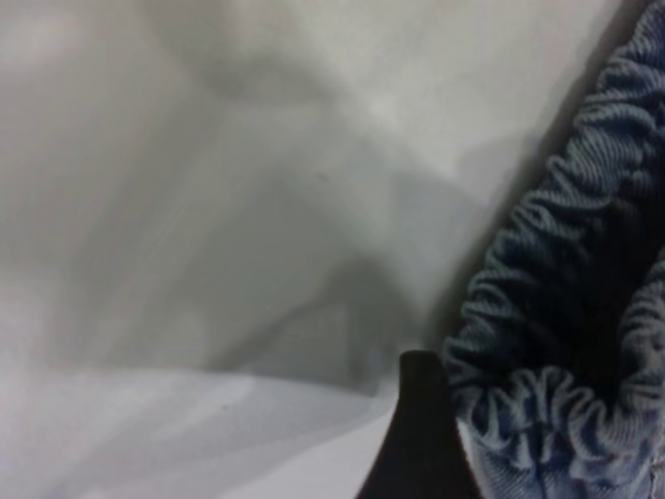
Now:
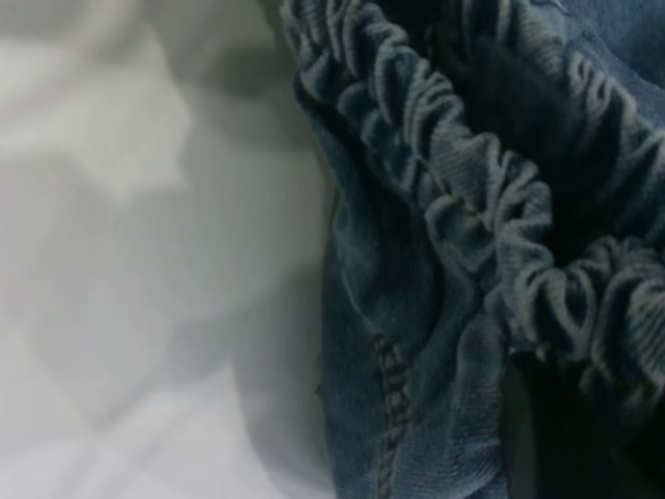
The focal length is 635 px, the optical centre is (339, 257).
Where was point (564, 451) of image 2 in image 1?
on the gripper
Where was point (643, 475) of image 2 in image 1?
on the gripper
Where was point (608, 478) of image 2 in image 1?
on the gripper
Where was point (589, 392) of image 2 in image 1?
on the gripper
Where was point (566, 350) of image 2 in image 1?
moved
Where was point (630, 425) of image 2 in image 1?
on the gripper
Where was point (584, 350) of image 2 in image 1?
moved
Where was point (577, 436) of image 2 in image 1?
on the gripper
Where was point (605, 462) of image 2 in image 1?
on the gripper
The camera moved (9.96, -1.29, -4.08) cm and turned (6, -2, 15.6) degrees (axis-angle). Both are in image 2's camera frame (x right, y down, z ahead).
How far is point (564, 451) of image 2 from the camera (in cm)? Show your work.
In image 1: it moves with the camera, so can't triangulate
Depth: about 9.0 cm
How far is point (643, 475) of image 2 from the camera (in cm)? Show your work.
In image 1: it moves with the camera, so can't triangulate
Depth: about 9.7 cm
